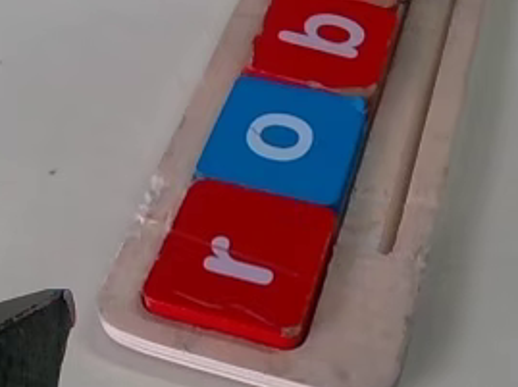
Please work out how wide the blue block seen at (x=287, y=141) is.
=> 31 mm
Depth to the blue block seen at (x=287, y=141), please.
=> 160 mm
